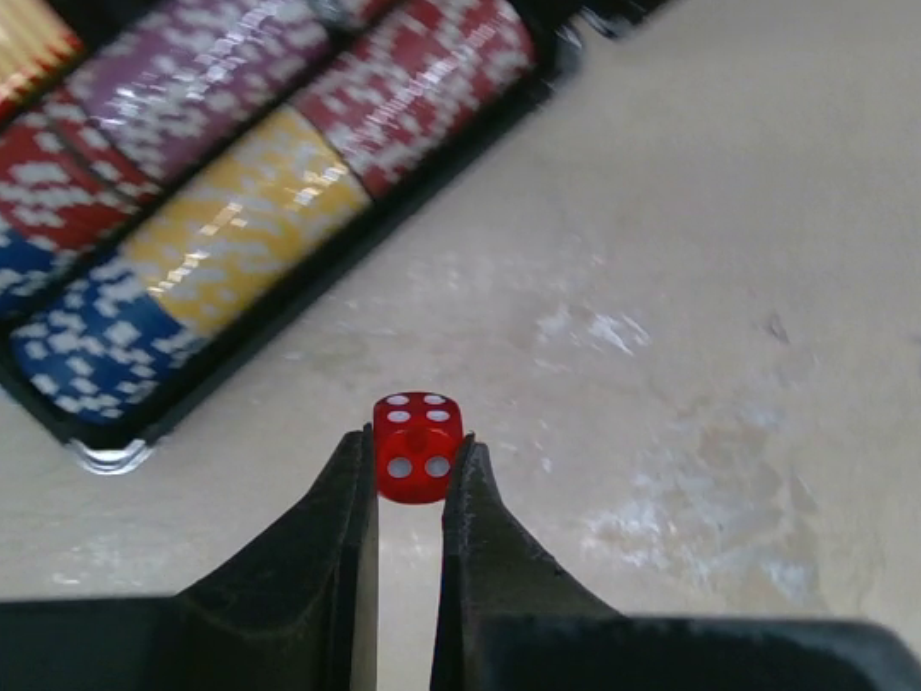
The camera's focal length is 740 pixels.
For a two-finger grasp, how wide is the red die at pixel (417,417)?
1.5 cm

